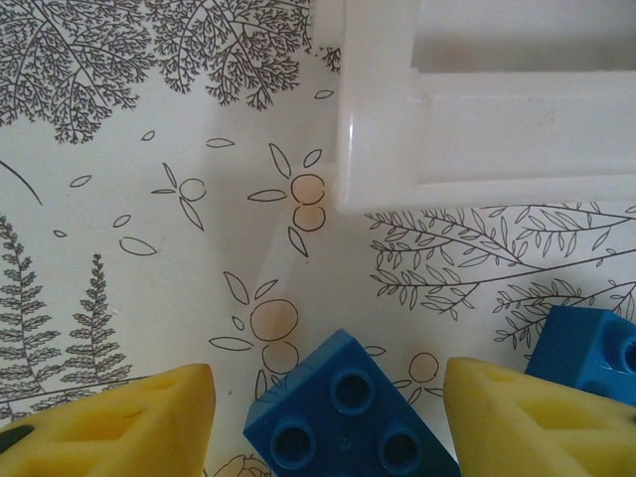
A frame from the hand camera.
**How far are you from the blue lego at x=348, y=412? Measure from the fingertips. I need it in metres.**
0.013 m.

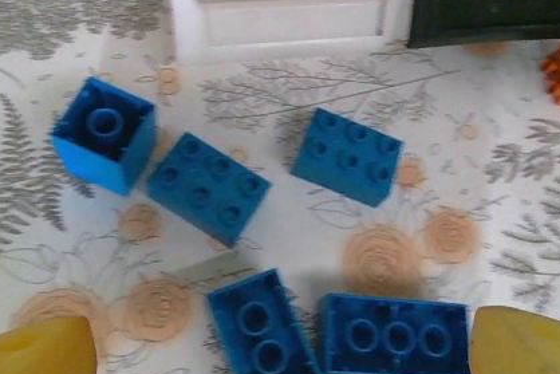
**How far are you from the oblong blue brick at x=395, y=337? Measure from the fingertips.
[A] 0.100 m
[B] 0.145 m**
B

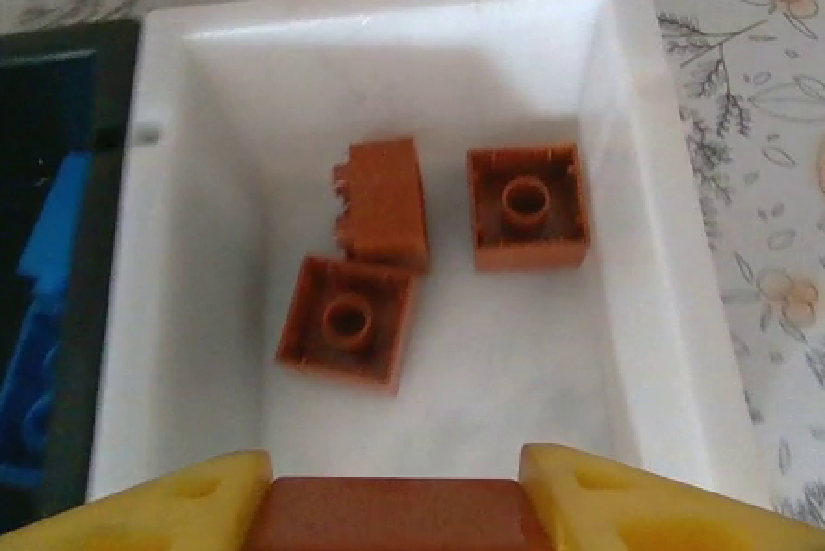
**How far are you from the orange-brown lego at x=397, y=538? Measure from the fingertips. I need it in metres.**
0.017 m.

